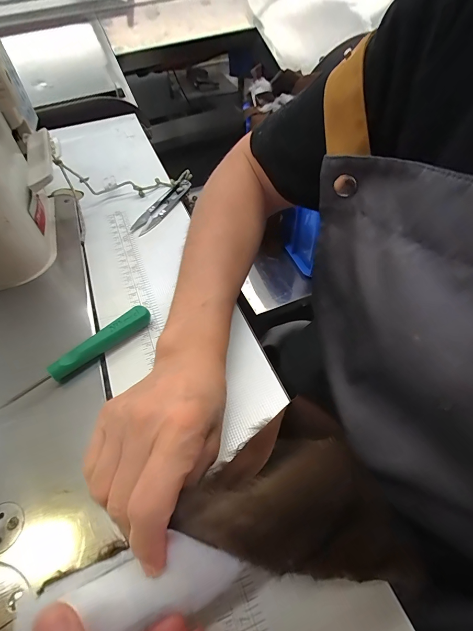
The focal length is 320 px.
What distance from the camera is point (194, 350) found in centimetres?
21.1

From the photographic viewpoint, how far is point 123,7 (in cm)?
78.0

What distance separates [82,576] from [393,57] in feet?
1.058

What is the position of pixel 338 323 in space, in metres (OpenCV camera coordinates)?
(0.086, 0.008, 0.275)

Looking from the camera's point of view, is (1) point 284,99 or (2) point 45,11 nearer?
(1) point 284,99

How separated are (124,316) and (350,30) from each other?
4.107ft

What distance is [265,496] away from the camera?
147 mm

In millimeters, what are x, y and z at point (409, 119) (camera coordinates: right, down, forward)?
(104, -118, 202)

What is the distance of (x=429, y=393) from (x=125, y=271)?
0.269 meters

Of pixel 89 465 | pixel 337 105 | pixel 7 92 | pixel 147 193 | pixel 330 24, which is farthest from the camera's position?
pixel 330 24

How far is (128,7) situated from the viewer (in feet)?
2.591

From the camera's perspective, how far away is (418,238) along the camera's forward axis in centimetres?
19.1

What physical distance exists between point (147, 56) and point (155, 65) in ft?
0.125

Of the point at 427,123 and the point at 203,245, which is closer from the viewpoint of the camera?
the point at 427,123

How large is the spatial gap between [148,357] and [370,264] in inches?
7.04

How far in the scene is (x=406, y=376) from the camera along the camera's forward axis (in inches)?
7.80

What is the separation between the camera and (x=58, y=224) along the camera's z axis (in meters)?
0.357

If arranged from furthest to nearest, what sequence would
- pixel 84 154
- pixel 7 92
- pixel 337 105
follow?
1. pixel 84 154
2. pixel 7 92
3. pixel 337 105

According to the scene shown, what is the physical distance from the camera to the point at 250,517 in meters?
0.137

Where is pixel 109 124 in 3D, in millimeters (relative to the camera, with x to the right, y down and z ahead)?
(-213, -318, 538)

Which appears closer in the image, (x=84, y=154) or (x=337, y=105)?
(x=337, y=105)

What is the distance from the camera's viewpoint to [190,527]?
13.7 cm

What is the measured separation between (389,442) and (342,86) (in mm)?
250
